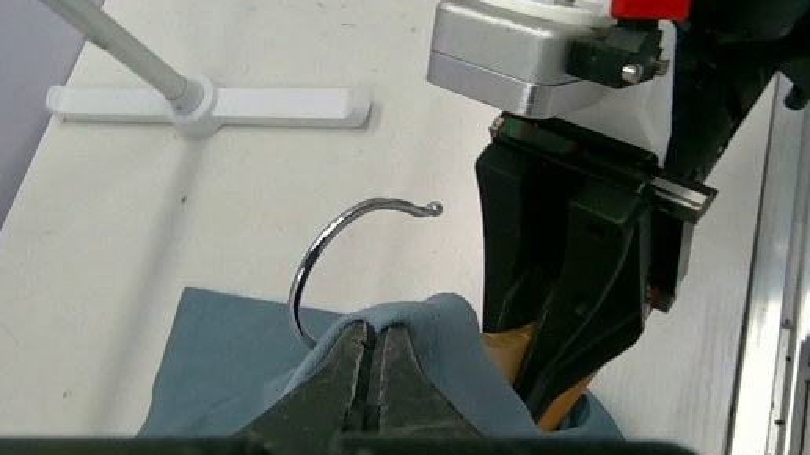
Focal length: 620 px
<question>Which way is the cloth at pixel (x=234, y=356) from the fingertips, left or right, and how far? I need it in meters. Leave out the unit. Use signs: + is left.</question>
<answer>0.137</answer>
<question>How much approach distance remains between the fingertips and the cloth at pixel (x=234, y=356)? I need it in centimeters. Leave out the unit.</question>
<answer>18.7</answer>
